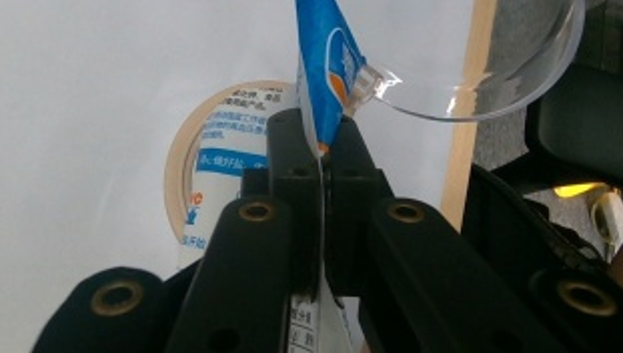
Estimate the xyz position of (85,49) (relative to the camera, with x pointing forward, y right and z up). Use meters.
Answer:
(0.235, -0.129, 0.073)

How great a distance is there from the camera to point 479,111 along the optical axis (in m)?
0.142

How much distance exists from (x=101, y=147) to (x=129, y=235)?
51mm

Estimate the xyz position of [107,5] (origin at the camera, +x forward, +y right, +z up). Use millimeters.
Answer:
(242, -120, 101)

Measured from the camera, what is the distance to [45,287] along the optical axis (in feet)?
0.707

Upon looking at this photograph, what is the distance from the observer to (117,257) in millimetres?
227

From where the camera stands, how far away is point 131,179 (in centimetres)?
23.4

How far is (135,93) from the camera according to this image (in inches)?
9.47

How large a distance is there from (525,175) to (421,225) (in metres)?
0.441

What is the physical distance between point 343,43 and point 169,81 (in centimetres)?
16.6

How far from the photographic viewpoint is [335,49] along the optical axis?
10.7 centimetres

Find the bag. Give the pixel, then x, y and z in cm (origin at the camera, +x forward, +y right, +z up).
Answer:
(325,67), at (10.5, 0.3, 2.6)

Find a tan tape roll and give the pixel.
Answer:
(187, 161)

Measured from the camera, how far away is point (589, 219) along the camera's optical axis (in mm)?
1050

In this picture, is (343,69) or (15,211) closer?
(343,69)

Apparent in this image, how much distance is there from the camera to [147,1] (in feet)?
0.816

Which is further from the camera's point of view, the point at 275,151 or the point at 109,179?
the point at 109,179

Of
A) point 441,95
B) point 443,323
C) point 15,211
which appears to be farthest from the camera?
point 15,211

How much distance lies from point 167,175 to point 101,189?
10.0cm
